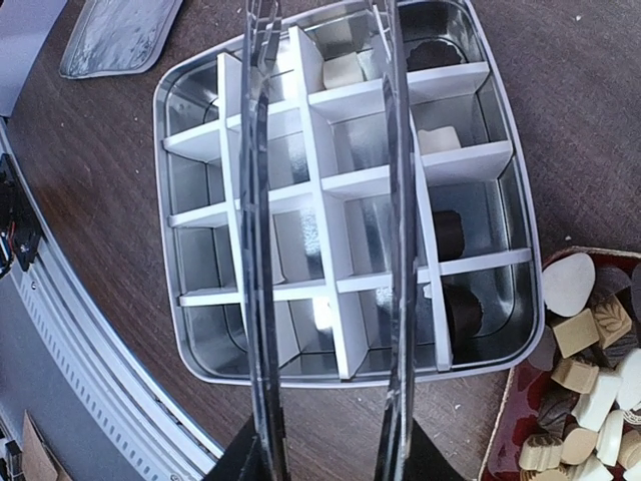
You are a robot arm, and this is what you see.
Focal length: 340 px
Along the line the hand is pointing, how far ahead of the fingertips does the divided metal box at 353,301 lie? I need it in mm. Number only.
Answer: 81
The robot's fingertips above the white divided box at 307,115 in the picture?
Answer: no
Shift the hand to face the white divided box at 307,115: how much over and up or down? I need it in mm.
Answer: left by 10, up by 78
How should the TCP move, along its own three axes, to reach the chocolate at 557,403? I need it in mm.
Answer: right by 125, down by 53, forward by 31
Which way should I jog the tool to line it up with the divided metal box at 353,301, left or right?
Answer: right
